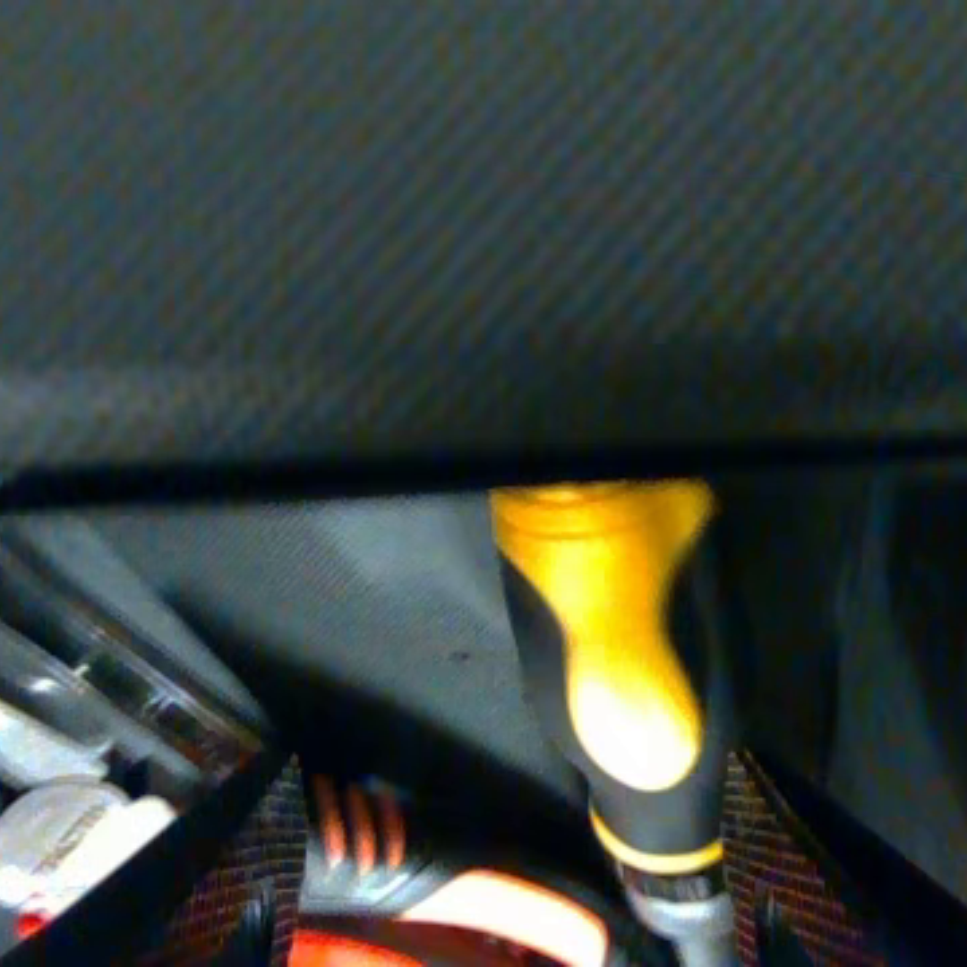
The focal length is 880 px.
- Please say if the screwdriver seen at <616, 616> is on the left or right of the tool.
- right
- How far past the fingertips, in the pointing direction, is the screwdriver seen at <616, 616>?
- 0.5 cm
